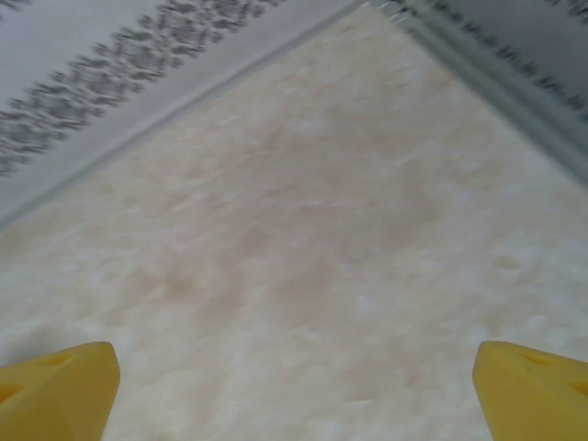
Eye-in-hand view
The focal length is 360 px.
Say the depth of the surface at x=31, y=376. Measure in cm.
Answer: 7.3 cm
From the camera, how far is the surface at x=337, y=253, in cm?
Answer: 31.4 cm
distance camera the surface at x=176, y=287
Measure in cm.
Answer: 35.2 cm
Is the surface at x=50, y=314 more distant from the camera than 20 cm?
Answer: yes
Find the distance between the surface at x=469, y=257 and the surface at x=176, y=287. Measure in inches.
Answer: 10.3 in
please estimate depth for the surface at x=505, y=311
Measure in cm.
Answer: 25.2 cm
